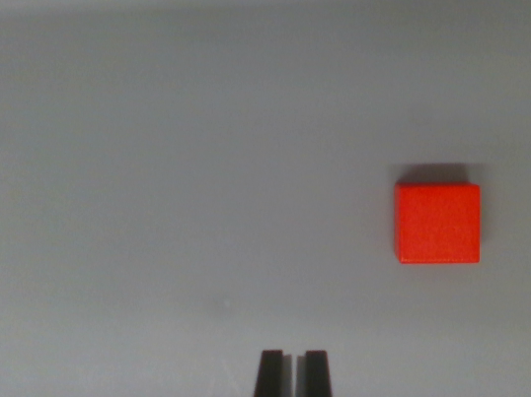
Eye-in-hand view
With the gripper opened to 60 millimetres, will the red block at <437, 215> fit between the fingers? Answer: yes
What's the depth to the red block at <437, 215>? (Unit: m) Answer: Roughly 0.34 metres from the viewpoint.
